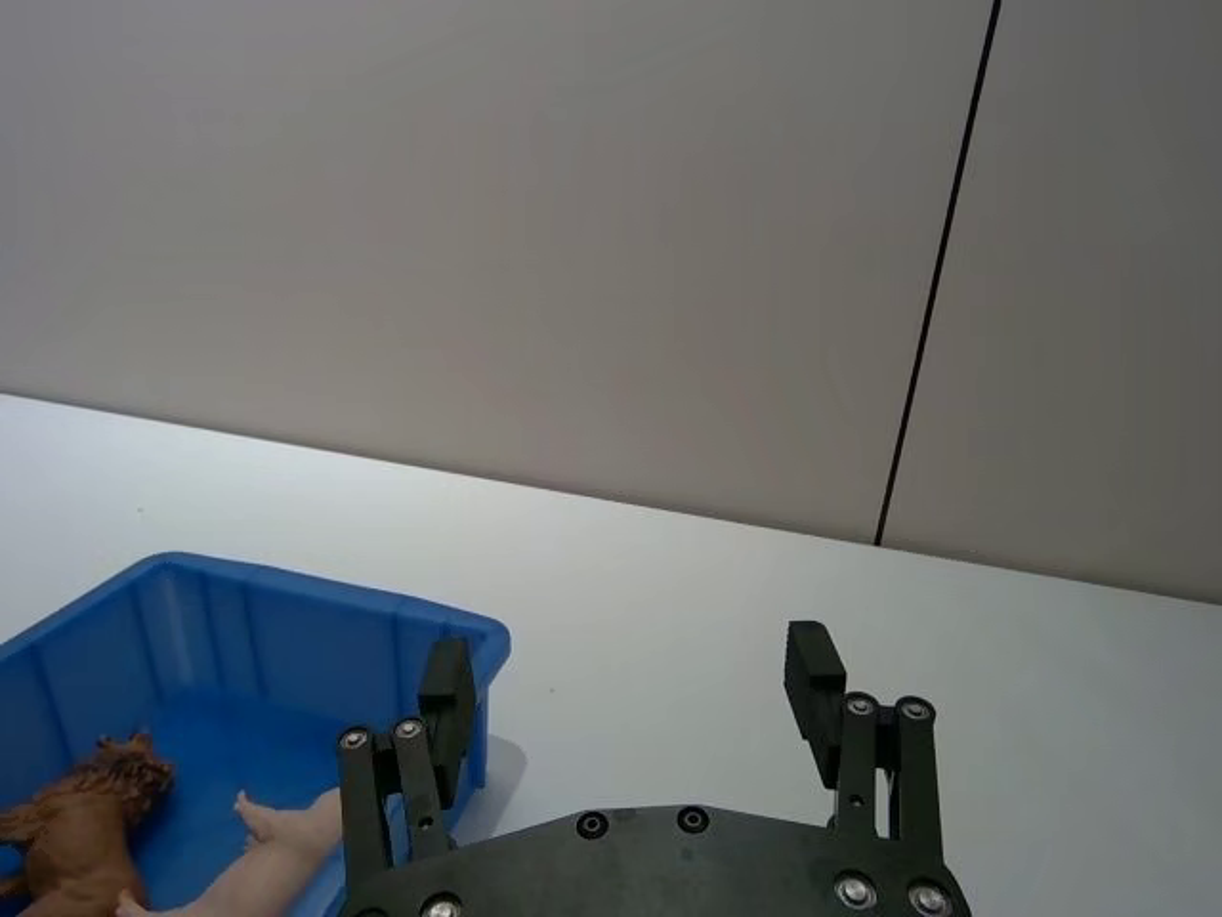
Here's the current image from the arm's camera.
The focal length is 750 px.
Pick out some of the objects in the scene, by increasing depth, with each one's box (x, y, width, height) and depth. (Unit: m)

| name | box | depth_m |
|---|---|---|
| brown lion figurine | [0, 734, 174, 183] | 0.257 |
| blue plastic bin | [0, 554, 510, 355] | 0.353 |

